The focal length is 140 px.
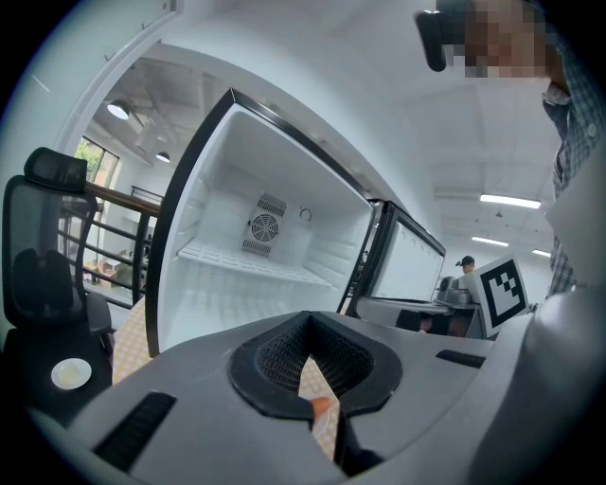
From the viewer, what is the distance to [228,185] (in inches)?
13.52

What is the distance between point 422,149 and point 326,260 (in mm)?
3458

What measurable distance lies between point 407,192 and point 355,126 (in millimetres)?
1496

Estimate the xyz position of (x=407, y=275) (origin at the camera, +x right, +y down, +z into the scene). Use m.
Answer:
(0.313, 0.105, 0.380)

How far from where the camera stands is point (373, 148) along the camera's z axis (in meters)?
1.45

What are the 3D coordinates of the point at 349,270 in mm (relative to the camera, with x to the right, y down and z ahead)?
(116, 77, 362)

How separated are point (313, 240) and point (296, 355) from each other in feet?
1.40

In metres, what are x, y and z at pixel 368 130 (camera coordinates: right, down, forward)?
(0.748, -1.317, 1.367)

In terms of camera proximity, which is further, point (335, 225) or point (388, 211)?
point (335, 225)

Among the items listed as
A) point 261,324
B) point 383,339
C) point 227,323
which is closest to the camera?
point 383,339

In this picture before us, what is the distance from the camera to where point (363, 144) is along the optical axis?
1.36m

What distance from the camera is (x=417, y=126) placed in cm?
182.0

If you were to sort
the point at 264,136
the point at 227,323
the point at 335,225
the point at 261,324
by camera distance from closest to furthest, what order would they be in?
the point at 261,324 < the point at 264,136 < the point at 227,323 < the point at 335,225

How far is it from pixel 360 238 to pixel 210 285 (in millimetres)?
440

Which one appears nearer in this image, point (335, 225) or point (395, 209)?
point (395, 209)

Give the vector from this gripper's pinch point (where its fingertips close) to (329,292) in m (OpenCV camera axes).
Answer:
(0.057, 0.090, 0.275)

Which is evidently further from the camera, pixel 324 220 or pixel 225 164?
pixel 324 220

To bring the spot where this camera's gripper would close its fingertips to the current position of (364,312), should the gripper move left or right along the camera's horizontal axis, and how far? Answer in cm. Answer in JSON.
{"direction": "right", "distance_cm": 6.1}

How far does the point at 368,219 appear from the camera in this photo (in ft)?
1.19

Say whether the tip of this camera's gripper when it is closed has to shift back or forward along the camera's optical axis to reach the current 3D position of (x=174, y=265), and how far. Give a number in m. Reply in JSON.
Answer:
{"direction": "forward", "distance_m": 0.062}

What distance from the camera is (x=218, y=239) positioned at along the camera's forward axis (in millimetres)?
355

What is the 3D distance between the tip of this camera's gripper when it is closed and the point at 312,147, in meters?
0.25

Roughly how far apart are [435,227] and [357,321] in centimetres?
482.5

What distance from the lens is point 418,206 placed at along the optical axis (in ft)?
7.88

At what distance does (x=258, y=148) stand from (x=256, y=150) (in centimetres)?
1.0

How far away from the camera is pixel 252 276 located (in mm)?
432

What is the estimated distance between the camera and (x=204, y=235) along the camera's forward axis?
1.086ft
